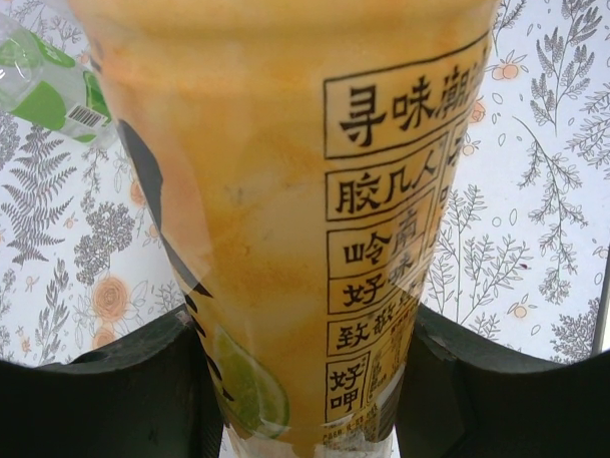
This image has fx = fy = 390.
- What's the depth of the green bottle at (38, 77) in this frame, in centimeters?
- 29.0 cm.
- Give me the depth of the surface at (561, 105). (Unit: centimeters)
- 27.1 cm.
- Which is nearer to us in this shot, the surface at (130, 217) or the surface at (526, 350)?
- The surface at (526, 350).
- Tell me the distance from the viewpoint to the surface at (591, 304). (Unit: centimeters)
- 25.1 cm.
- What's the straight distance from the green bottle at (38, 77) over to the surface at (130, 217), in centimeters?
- 13.2 cm.
